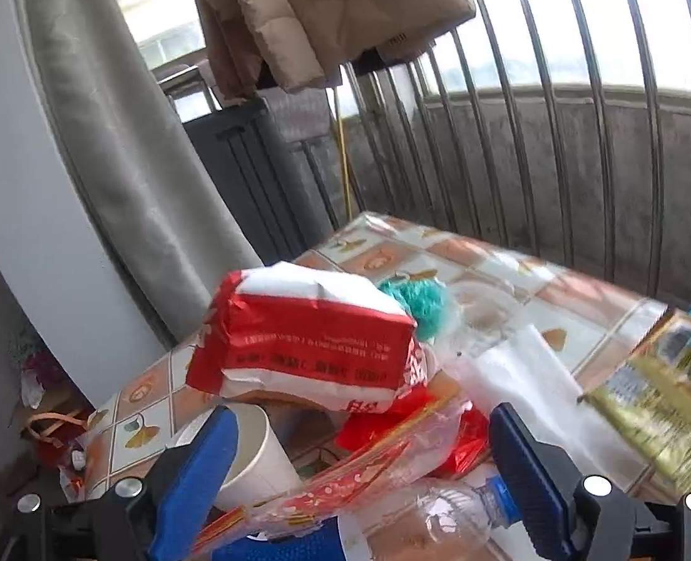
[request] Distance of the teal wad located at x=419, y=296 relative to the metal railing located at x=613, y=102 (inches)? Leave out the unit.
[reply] 33.3
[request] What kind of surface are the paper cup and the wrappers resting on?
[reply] A tabletop with a checkered tile pattern
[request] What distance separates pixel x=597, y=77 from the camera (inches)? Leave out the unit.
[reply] 26.4
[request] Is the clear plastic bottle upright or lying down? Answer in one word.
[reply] Lying
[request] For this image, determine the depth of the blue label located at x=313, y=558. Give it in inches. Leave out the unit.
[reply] 5.4
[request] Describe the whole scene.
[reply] A patterned surface is cluttered with a red and white paper bag, a white cup, a plastic bottle, a teal wad and various wrappers and papers. Behind it are metal bars in front of a low grey wall and bright windows, with a grey curtain on the left and a tan jacket hanging above. Two gripper fingers with blue pads reach in from the bottom of the view.
